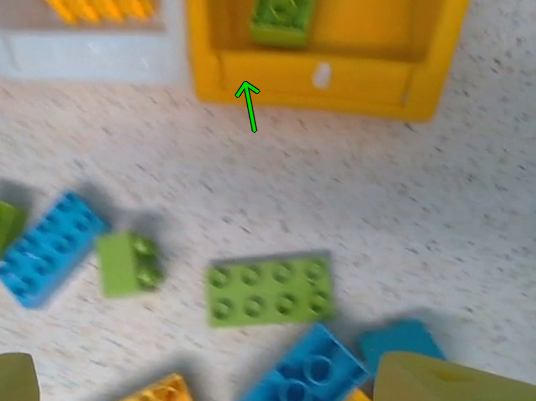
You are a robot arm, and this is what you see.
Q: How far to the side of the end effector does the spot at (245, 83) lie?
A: right by 2.2 cm
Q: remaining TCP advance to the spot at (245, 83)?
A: roughly 17.7 cm
